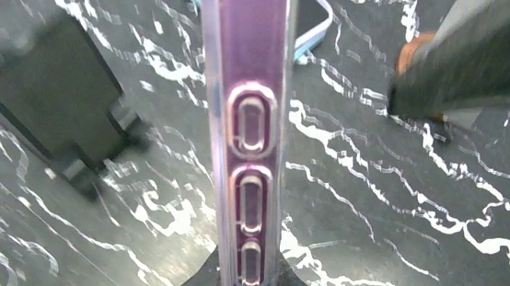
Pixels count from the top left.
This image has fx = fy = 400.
longest dimension the black stand seen at (50, 94) 10.0 cm.
To pick up the black stand seen at (50, 94), how wide is it across? 7.0 cm.
What is the depth value of the phone seen at (316, 13)? 36.5 cm.
How far back from the lens is the black stand seen at (50, 94)? 23.5 cm.
